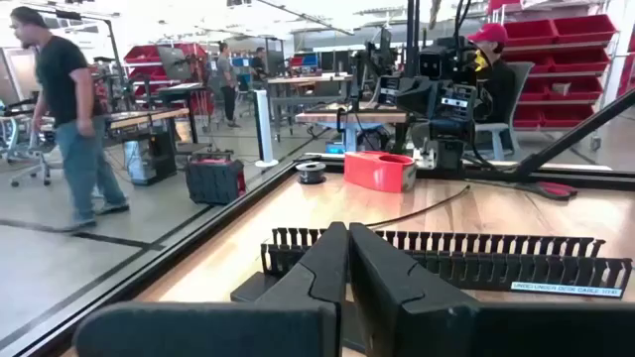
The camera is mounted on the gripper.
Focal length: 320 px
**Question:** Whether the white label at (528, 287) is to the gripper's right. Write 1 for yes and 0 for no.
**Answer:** 1

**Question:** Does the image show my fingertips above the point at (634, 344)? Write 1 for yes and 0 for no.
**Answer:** 1.

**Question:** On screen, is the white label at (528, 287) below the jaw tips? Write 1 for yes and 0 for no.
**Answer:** 1.

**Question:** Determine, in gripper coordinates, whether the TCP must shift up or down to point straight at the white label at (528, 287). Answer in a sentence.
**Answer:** For pointing at the white label at (528, 287), the required vertical shift in gripper coordinates is down.

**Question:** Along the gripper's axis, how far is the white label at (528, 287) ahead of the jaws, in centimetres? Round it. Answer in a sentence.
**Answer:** The white label at (528, 287) lies ahead of the gripper tips, along the gripper axis, by 20 cm.

